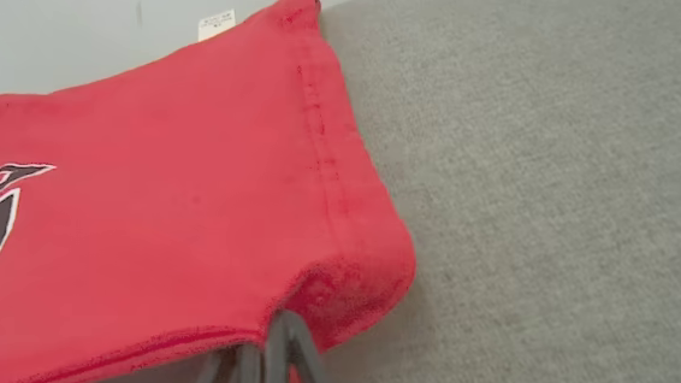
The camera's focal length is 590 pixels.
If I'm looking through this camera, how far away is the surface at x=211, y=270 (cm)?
15.7 cm.
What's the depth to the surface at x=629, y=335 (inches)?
5.3 in.
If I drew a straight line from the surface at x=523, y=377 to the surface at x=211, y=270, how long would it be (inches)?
3.3 in.
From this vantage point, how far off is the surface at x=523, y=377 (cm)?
13.3 cm.
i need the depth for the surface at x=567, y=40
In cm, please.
23.5 cm.
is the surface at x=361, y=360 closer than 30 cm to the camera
Yes.
